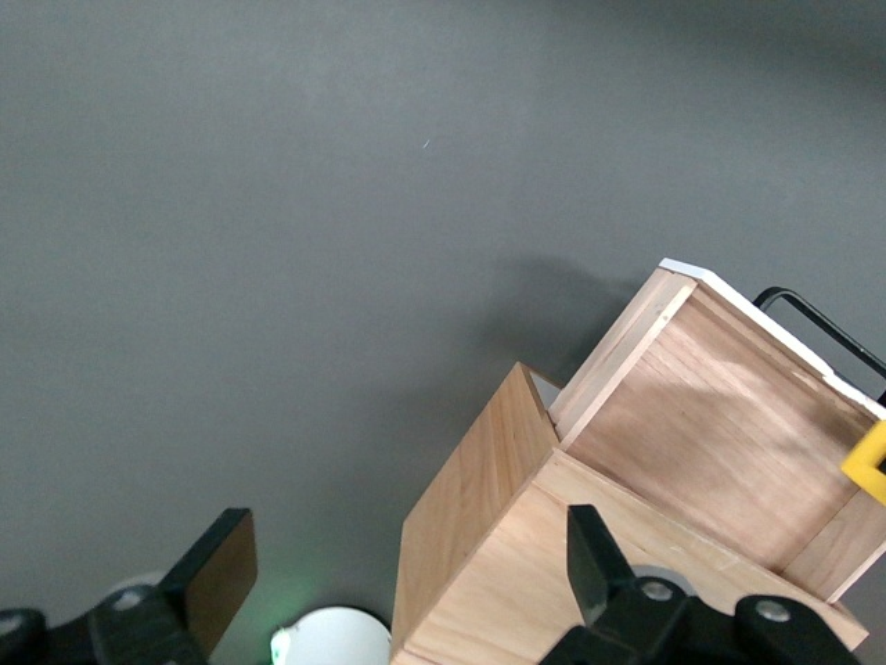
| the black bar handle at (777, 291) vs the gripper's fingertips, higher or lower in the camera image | higher |
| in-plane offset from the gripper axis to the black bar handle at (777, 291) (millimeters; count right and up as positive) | +286, +76 |
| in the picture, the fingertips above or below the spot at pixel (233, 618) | above |
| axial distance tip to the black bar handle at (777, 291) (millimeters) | 289 |
